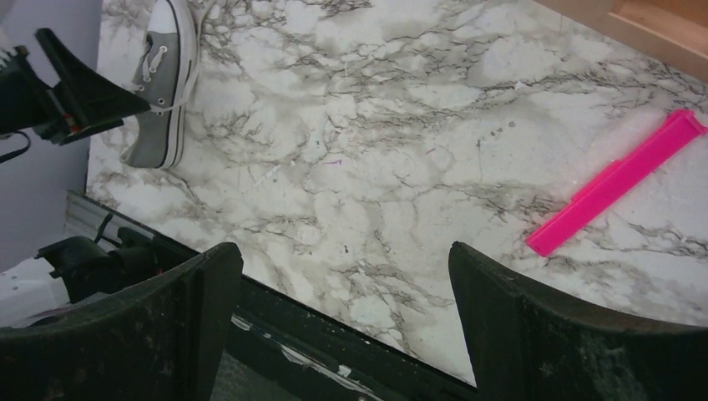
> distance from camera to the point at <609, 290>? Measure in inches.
12.8 in
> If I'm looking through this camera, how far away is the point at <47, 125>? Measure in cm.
39.1 cm
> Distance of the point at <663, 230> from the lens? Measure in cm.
30.4 cm
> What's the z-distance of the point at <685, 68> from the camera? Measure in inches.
11.2 in
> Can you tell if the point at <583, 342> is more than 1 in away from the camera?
Yes
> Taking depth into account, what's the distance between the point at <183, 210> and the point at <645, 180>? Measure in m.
0.594 m
